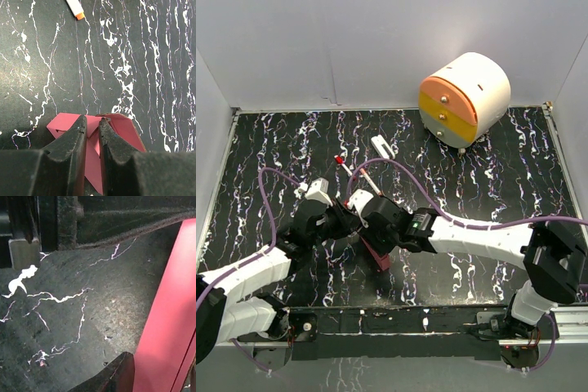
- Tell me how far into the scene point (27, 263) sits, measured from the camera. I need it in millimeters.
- Approximately 84 mm
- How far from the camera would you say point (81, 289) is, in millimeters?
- Approximately 234 mm
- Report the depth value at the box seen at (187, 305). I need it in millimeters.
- Approximately 132 mm
